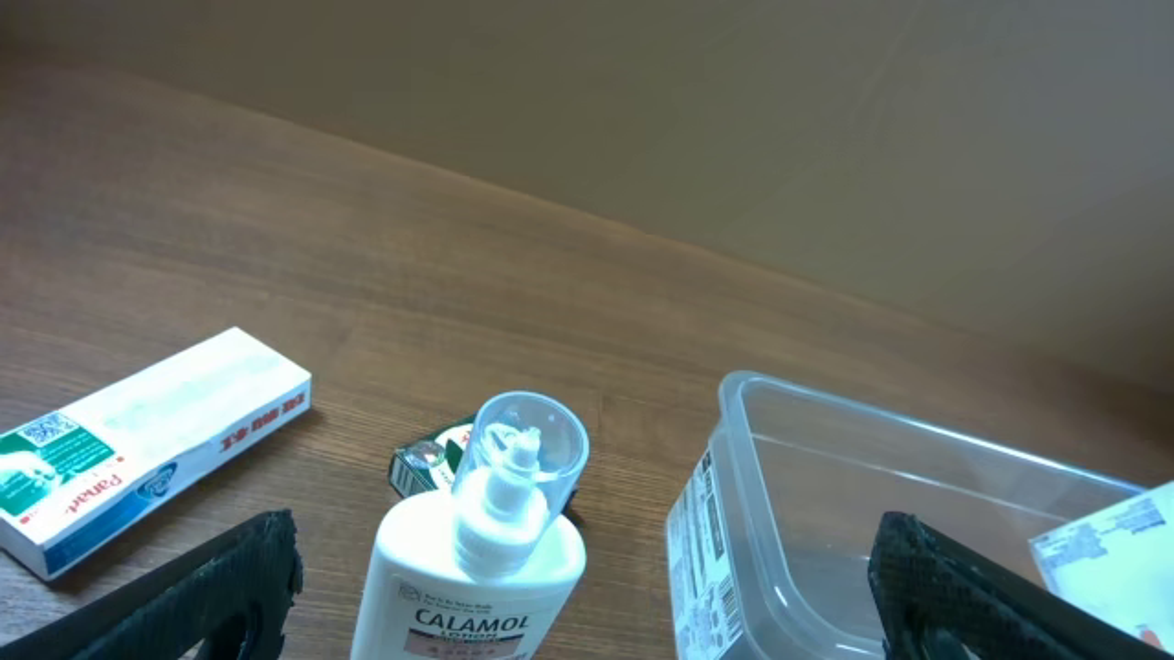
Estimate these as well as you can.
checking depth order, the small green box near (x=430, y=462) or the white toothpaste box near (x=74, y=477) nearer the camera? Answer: Looks like the white toothpaste box.
